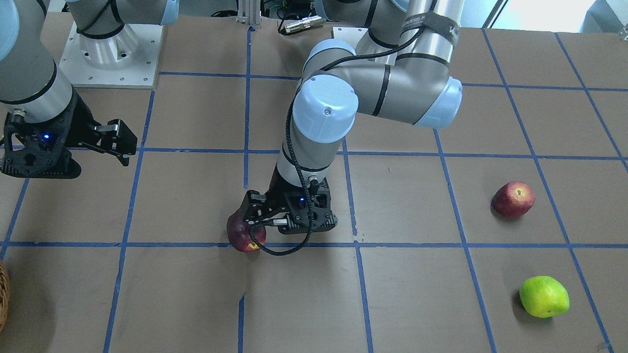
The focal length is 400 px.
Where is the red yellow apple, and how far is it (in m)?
(513, 199), 0.868 m
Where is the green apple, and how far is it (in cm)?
(542, 297), 75.8 cm
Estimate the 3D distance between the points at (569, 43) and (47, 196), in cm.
150.1
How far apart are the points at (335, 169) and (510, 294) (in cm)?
44.7
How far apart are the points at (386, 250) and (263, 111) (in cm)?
45.7
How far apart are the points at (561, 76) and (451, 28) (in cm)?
83.7
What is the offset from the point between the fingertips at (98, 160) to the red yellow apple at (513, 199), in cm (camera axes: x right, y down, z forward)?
79.3, 7.1, 22.9
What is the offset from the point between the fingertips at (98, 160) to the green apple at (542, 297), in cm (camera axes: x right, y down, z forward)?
78.3, 25.1, 11.9
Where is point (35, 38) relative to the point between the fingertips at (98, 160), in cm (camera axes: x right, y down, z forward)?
4.3, -10.6, -23.8
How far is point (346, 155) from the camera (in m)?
0.981
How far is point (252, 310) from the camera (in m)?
0.787
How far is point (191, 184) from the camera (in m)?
0.916
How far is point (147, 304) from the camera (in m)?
0.781
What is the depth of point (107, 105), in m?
1.028
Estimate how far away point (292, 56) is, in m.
1.134
